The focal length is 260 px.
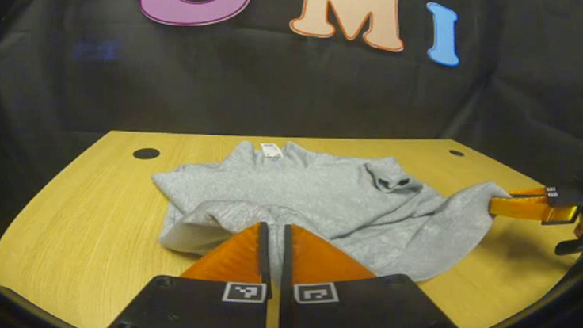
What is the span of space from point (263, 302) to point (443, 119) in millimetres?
850

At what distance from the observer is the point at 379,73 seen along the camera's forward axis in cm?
60.5

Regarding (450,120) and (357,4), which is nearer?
(357,4)

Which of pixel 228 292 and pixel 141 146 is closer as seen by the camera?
pixel 228 292

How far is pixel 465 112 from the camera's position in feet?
2.301

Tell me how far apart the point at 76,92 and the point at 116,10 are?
238 mm

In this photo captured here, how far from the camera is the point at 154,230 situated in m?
0.255

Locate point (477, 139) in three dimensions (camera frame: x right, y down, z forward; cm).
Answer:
(63.4, -6.9, 69.2)

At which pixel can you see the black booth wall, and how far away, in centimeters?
(249, 74), 53.9 centimeters

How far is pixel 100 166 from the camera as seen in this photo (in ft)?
1.130

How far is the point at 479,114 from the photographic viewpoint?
67.9 centimetres

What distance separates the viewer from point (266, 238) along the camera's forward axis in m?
0.122

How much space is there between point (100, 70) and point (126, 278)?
0.511 metres

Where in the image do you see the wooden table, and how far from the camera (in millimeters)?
(91, 232), 221 millimeters

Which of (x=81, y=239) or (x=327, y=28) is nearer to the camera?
(x=81, y=239)

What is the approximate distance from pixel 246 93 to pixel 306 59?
17.3 centimetres

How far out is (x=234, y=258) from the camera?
0.100m

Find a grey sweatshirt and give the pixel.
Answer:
[320, 200]

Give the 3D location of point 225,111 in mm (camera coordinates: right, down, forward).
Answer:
(-157, -139, 571)

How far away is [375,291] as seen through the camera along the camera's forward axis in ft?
0.236
